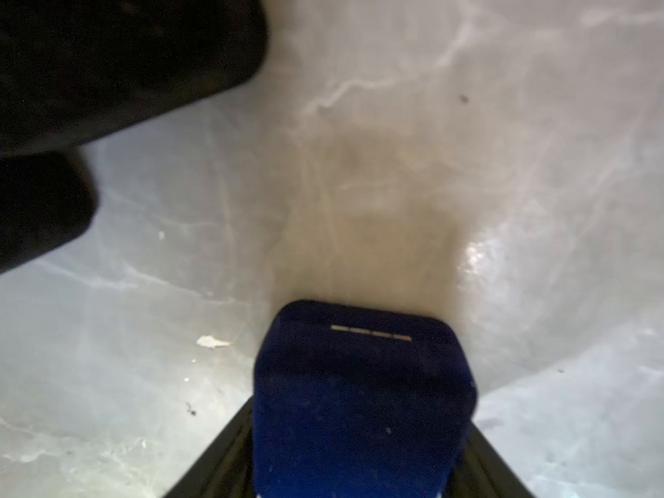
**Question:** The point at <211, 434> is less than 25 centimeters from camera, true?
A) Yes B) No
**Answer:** A

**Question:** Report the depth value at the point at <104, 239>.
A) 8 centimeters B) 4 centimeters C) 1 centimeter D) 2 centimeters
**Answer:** A

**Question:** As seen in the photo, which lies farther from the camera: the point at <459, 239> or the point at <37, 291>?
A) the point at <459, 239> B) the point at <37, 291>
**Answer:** B

